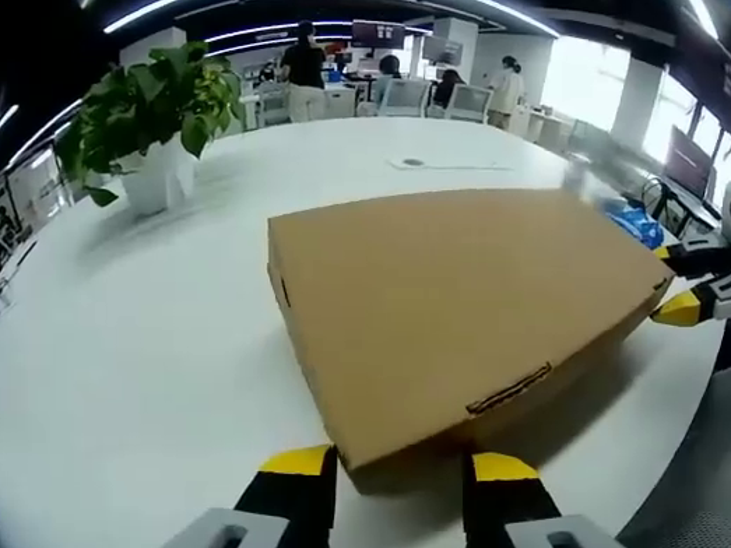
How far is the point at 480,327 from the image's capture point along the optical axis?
0.354 feet

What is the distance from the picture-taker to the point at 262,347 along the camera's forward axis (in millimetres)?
214

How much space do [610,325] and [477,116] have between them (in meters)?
3.257

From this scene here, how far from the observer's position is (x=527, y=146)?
876 mm

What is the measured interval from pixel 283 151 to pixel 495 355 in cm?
66.6

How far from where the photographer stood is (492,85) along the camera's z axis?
2719mm

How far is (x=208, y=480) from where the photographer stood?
0.434 ft

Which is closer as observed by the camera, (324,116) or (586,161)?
(586,161)

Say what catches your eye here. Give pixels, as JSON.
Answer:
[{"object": "potted plant", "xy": [150, 125]}, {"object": "white table", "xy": [122, 369]}]

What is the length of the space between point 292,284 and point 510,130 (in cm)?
419.2

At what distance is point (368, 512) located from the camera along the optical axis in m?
0.124

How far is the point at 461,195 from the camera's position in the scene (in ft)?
0.656

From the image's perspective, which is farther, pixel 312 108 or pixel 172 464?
pixel 312 108

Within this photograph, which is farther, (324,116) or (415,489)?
(324,116)

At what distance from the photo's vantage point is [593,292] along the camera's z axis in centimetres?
12.4

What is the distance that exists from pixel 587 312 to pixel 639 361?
0.626ft

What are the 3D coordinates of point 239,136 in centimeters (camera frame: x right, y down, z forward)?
(-41.8, -45.9, 83.2)

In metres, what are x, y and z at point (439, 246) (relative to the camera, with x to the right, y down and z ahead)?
(0.038, -0.014, 0.149)
